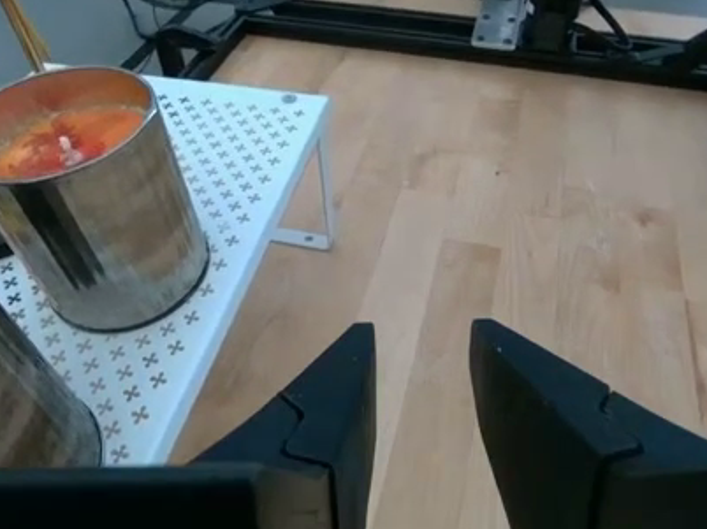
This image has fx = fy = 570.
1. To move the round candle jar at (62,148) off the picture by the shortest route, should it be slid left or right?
Left
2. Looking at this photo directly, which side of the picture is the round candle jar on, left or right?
Left
